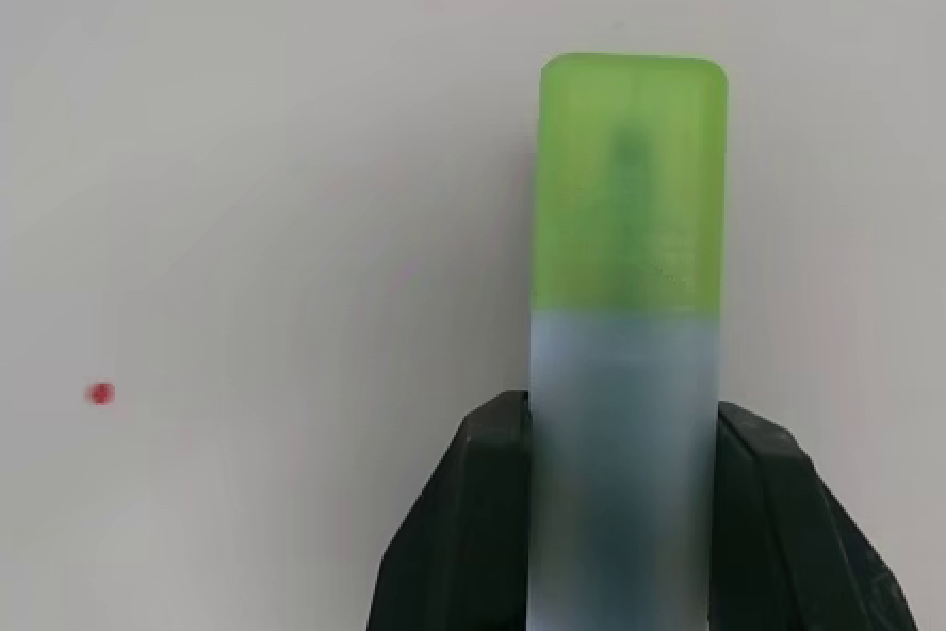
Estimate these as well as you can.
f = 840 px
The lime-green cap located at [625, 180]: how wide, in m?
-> 0.024m.
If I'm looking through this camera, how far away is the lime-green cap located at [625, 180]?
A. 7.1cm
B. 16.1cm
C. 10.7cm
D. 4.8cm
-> C. 10.7cm
